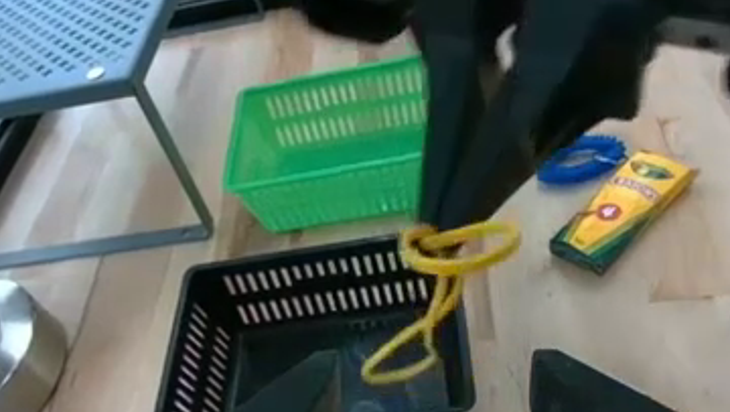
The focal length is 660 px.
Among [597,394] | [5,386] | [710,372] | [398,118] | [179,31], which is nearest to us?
[597,394]

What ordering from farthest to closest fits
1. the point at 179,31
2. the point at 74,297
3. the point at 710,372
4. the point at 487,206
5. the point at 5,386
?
1. the point at 179,31
2. the point at 74,297
3. the point at 5,386
4. the point at 710,372
5. the point at 487,206

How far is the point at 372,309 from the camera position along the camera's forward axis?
389 mm

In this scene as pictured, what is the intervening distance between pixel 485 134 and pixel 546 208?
0.262 metres

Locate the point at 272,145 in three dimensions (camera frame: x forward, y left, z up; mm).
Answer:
(512, 70, 46)

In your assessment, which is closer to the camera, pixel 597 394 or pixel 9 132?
pixel 597 394

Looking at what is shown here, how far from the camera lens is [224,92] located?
61.2cm

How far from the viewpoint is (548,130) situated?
0.194 metres

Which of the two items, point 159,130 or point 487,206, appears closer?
point 487,206

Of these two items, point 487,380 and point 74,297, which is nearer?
point 487,380

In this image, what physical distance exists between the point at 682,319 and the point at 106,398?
336 millimetres

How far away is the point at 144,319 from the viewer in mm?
431

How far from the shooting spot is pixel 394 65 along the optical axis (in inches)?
19.05

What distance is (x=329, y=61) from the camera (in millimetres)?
612

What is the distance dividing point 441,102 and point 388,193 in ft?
0.806

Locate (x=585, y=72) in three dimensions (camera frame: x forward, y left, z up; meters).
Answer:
(0.182, -0.061, 0.037)

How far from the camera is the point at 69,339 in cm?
43.2

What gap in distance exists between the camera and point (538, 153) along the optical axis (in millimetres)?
193

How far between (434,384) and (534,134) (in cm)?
20.2

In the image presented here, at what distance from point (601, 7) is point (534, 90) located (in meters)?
0.026

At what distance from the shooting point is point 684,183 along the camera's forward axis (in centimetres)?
40.6

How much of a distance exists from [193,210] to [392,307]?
19.3cm

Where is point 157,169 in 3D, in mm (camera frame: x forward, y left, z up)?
(546, 170, 29)
